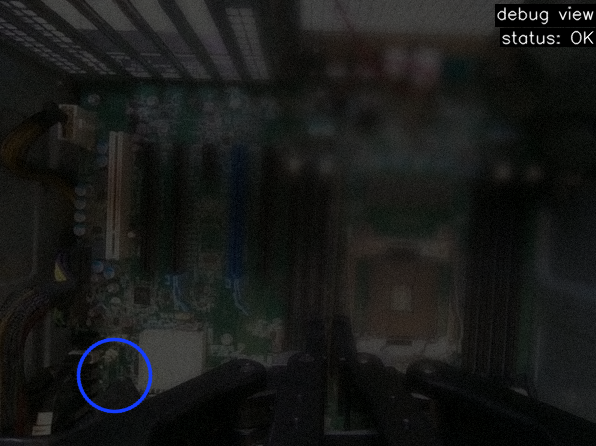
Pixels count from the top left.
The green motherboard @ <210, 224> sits 0.258m from the camera.
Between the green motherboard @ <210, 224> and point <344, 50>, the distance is 0.146m.
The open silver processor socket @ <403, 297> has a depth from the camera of 0.254m.
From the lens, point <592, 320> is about 0.203m away.
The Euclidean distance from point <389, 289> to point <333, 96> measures 0.140m.
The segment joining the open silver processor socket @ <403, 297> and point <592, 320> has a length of 0.106m.
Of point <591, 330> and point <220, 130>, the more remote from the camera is point <220, 130>.
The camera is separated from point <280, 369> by 0.112m.
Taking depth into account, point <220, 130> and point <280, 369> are 0.189m apart.
